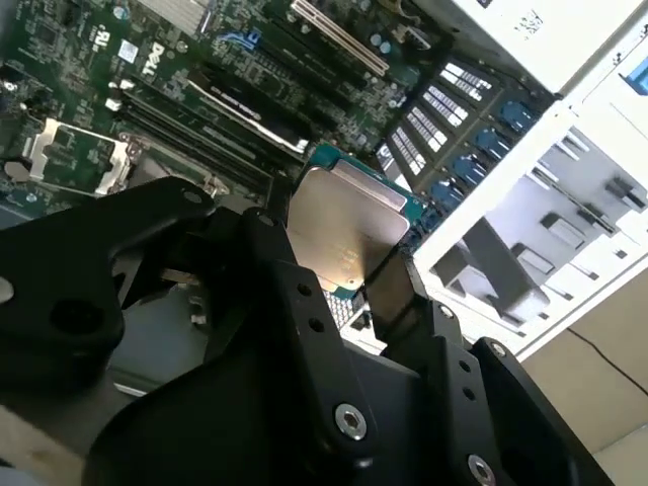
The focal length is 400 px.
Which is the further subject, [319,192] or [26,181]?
[26,181]

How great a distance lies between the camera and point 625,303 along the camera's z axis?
165.9 cm

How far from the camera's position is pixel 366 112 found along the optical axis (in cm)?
34.6

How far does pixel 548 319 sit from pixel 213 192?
1.527 ft

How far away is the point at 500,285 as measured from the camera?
13.57 inches

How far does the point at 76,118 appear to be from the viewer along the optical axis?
33.5 centimetres

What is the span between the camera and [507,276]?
34.2 centimetres

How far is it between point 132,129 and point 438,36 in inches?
10.11

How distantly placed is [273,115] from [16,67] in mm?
214

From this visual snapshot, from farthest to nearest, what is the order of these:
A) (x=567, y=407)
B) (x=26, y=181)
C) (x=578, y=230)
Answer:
(x=567, y=407) → (x=578, y=230) → (x=26, y=181)

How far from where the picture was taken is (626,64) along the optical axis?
194 millimetres

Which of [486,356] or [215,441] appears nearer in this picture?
[215,441]

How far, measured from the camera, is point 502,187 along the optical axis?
22.3 cm

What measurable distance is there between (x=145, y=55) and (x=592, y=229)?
0.483 meters

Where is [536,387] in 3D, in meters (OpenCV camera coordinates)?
(0.055, 0.038, 0.103)

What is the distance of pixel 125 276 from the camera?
84mm

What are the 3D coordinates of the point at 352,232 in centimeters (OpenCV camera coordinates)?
(1.1, -0.4, 14.3)

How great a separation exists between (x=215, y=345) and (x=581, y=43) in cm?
20.9

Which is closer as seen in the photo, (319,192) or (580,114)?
(319,192)

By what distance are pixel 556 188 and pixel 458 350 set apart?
1.286 feet

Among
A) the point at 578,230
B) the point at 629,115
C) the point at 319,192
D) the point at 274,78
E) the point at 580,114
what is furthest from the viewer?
the point at 578,230

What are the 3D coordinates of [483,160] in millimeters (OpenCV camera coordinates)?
(97, -49, 240)

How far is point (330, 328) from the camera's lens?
80 millimetres
